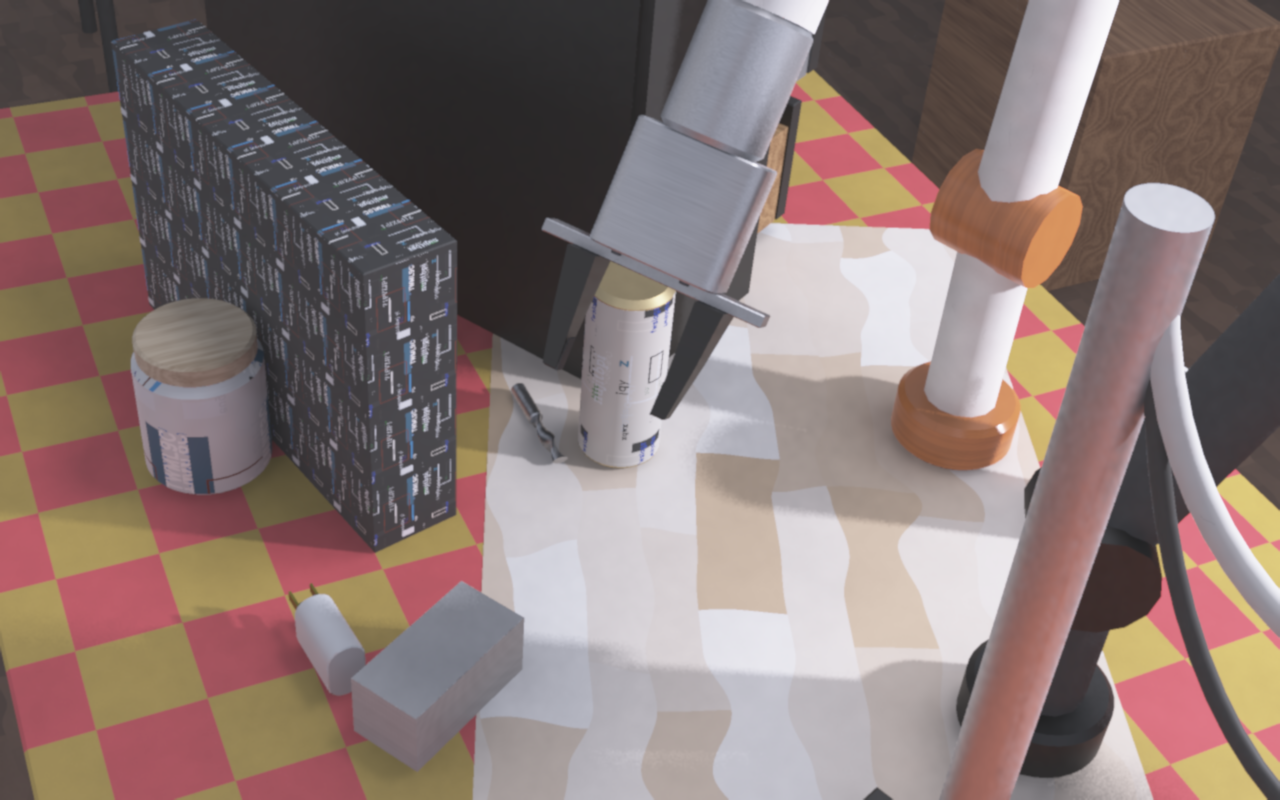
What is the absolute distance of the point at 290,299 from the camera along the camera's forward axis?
0.944 metres

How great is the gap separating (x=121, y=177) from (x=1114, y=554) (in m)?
0.833

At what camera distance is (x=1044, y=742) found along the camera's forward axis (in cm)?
86.8

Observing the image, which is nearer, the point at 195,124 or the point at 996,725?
the point at 996,725

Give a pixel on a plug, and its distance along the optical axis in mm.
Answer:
(328, 641), 881 mm

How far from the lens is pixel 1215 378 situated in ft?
2.439

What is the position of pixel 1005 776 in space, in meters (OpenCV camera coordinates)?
(0.162, 0.166, 0.727)

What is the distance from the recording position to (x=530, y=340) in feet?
3.727

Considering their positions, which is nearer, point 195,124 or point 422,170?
point 195,124

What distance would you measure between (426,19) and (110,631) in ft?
1.383

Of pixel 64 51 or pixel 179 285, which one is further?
pixel 64 51

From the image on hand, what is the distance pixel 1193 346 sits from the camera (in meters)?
2.630

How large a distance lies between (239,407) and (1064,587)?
525mm

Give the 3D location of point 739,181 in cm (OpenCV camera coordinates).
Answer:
(4.3, -9.5, 71.2)

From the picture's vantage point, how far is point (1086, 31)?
2.971ft

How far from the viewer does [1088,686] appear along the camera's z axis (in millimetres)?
880

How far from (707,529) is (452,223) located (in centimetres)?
28.3

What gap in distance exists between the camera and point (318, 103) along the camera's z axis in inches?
45.13
